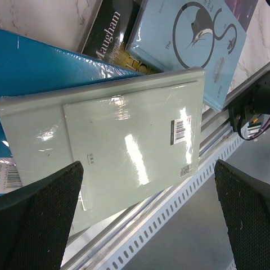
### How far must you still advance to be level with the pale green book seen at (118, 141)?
approximately 58 mm

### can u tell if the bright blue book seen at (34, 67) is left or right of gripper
left

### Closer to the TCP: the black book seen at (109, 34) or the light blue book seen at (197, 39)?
the black book

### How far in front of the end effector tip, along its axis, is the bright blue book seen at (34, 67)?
approximately 75 mm

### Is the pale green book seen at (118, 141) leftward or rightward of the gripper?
left

